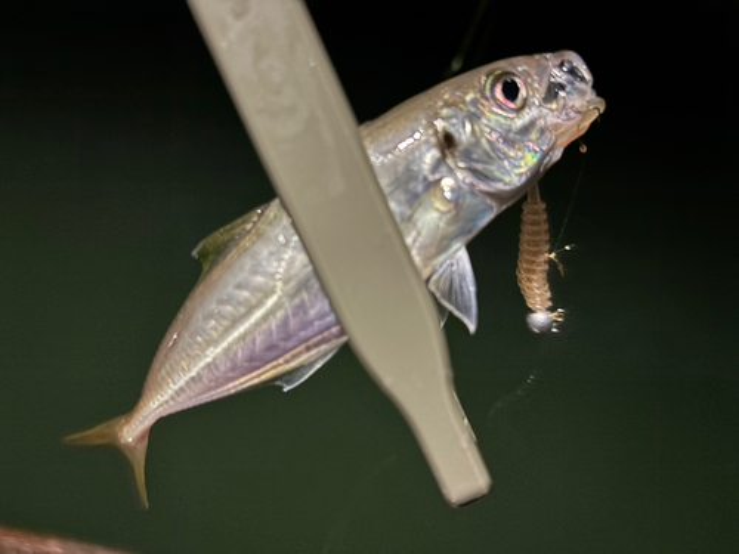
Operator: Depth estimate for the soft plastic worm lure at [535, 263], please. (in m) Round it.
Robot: 0.23 m
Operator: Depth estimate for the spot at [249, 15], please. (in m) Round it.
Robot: 0.11 m
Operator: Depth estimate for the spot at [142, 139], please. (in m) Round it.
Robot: 0.28 m
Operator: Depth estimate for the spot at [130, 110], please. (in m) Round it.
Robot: 0.27 m
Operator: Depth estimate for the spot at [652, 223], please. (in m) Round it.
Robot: 0.27 m
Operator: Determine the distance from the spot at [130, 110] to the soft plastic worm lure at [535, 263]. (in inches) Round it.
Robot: 5 in
